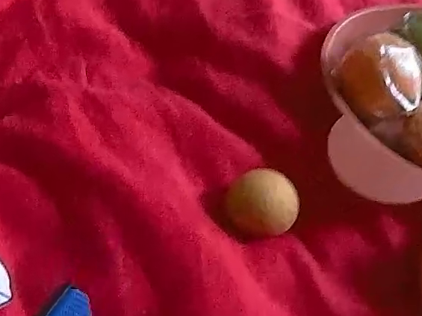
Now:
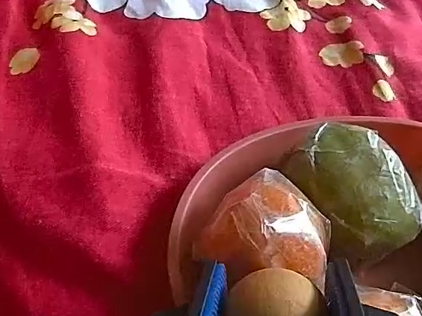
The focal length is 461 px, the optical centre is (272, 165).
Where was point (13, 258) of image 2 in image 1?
[208, 60]
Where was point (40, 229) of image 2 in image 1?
[231, 43]
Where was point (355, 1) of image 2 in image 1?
out of view
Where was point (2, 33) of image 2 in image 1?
out of view
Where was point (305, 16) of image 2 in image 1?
out of view
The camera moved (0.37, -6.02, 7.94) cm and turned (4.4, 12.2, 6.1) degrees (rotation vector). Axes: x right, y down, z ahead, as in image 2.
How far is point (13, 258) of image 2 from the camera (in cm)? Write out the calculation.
In image 1: (208, 60)
Lens distortion: too large to triangulate
Depth by eye: about 13.5 cm
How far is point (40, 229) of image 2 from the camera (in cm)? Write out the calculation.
In image 1: (231, 43)
Lens distortion: too large to triangulate
Depth by eye: about 13.8 cm
